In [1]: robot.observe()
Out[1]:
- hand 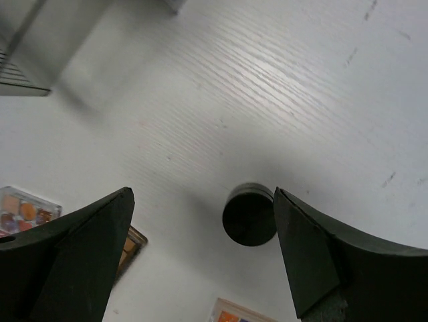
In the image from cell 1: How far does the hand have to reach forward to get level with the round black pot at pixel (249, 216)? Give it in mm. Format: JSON {"result_mm": 17}
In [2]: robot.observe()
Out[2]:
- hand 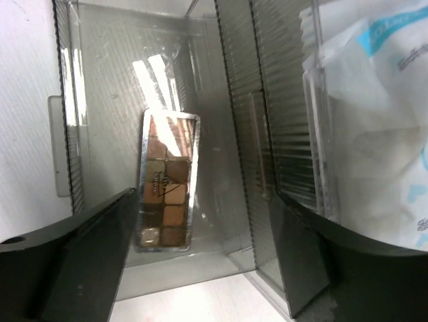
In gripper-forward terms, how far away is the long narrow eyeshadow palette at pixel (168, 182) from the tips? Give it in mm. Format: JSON {"result_mm": 59}
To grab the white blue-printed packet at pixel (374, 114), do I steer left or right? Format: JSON {"result": "right"}
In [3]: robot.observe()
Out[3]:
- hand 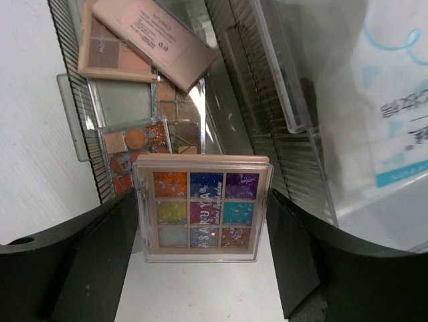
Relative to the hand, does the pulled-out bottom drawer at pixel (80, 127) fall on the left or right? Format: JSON {"result": "left"}
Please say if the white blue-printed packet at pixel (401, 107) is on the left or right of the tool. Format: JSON {"result": "right"}
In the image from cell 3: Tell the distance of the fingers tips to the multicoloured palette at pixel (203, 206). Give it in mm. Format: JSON {"result_mm": 10}
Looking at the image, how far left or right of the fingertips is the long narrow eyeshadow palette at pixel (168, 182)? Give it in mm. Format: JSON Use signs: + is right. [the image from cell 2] {"right_mm": -37}
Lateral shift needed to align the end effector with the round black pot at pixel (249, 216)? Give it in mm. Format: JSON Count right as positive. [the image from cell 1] {"right_mm": 34}
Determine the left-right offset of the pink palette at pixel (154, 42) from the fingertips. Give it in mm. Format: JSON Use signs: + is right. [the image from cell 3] {"right_mm": -46}
